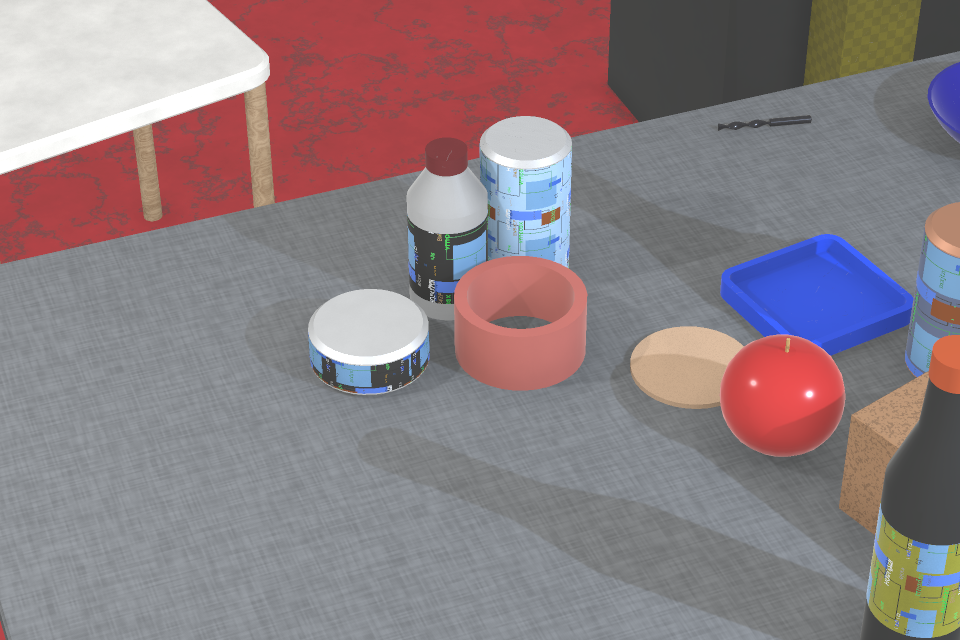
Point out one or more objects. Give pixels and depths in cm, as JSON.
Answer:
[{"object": "bottle", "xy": [444, 226], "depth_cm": 149.1}]

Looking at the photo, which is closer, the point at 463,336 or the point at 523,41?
the point at 463,336

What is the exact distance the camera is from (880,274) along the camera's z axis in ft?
5.115

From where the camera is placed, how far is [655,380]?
1481 mm

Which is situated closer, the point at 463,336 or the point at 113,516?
the point at 113,516

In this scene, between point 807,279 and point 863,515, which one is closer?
point 863,515

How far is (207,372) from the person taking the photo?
1.497 metres

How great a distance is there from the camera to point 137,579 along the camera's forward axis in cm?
133.6

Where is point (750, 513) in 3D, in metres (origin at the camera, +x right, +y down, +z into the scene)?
(0.177, 0.126, 1.380)

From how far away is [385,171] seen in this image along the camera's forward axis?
3.283 metres

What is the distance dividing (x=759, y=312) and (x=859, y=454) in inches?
8.14

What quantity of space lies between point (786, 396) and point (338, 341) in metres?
0.314

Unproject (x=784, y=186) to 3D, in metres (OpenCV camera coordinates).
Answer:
(0.241, -0.106, 1.676)

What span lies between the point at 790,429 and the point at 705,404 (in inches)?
3.77

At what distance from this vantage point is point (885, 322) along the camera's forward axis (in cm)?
152.0

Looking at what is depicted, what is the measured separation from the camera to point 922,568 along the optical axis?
1205 mm

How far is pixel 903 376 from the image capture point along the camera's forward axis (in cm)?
149.0

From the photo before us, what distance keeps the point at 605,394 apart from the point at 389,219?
264 mm
